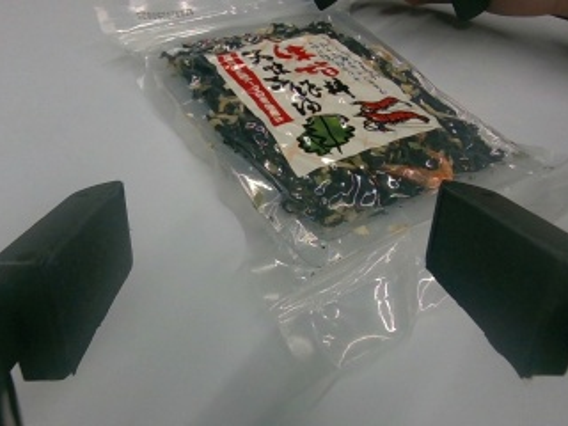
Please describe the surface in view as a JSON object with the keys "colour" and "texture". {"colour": "light grey", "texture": "smooth"}
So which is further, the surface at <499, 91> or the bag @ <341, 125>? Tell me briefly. The surface at <499, 91> is more distant.
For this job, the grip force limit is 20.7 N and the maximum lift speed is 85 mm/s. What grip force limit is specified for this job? 20.7 N
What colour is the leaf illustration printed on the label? The leaf illustration is green.
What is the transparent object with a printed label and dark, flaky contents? It is a clear plastic bag that appears to contain a dried food product.
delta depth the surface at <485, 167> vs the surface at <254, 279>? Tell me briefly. About 54mm further away.
